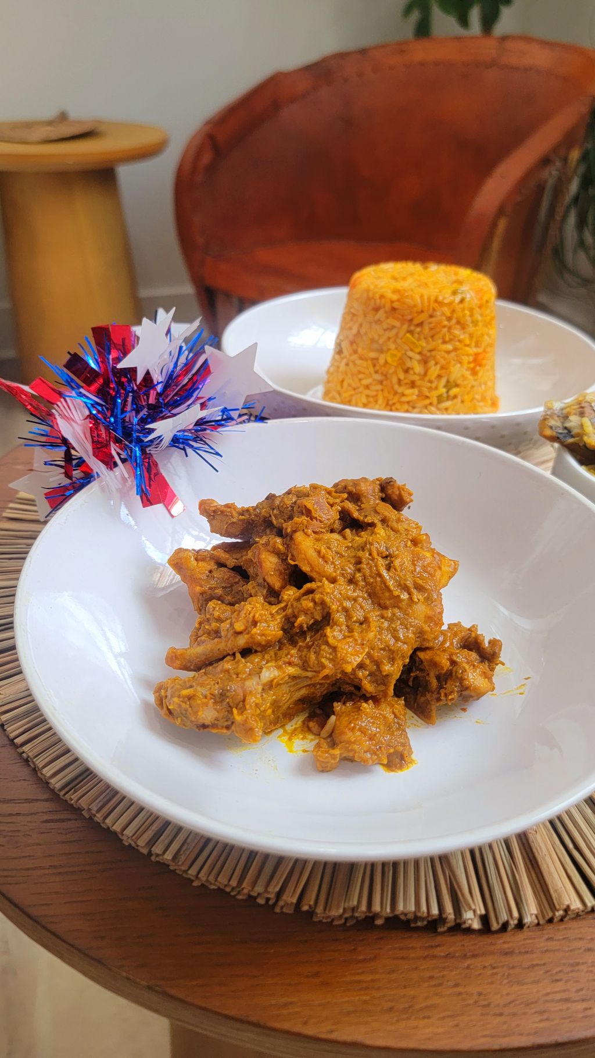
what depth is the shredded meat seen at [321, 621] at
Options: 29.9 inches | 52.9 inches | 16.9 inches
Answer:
16.9 inches
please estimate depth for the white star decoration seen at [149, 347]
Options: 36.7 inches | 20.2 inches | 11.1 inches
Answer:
20.2 inches
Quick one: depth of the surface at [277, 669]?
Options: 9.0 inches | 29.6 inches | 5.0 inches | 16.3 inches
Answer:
16.3 inches
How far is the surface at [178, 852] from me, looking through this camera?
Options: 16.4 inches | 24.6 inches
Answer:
16.4 inches
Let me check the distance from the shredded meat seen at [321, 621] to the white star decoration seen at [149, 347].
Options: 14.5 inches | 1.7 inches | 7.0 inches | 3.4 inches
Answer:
7.0 inches
